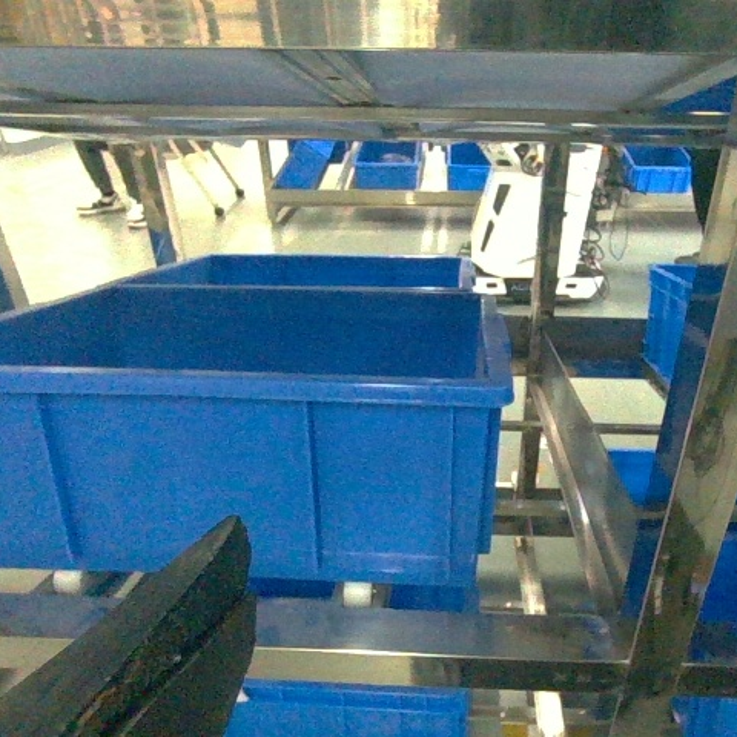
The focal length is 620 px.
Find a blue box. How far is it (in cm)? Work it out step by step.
Pixel: (398, 272)
Edges: (163, 268), (473, 274)
Size in pixels = √((473 − 163)² + (274 − 268)²) = 310 px
Physical size ≈ 46.0 cm
Depth = focal length × physical size ÷ size in pixels = 620 × 46.0 ÷ 310 = 92.0 cm
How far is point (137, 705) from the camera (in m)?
0.070
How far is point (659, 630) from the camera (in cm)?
40.2
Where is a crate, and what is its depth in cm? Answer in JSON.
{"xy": [329, 415], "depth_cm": 42.4}
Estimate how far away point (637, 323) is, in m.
1.102
